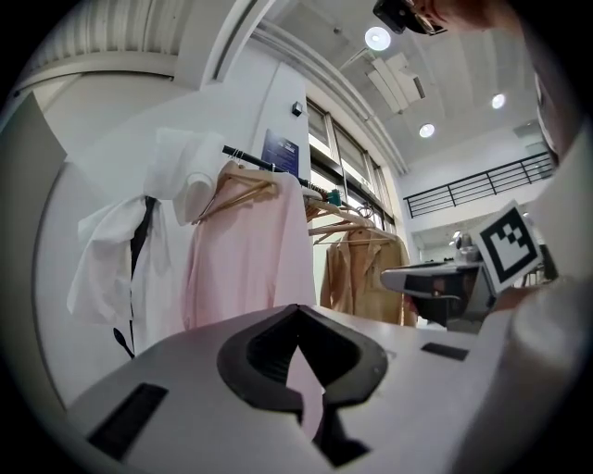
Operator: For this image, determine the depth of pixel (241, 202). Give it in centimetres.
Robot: 30.0 centimetres
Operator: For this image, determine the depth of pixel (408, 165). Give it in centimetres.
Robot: 362.2 centimetres
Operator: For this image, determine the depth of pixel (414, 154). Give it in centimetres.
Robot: 321.7 centimetres
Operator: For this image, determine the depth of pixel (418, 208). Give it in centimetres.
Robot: 330.8 centimetres
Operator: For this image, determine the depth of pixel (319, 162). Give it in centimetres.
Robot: 171.7 centimetres
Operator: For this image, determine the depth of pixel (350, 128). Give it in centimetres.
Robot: 278.7 centimetres
